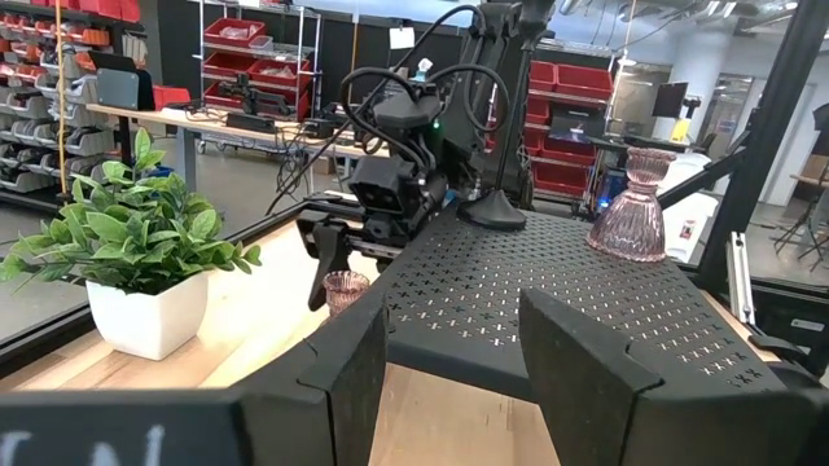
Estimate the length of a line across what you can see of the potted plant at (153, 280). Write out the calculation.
Actual size ~ 13.8 cm
Opposite edges: (70, 203), (200, 323)
Size in pixels = sqrt((200 - 70)**2 + (323 - 203)**2) = 177 px
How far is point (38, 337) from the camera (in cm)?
33.8
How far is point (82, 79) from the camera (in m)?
2.316
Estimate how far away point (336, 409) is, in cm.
6.0
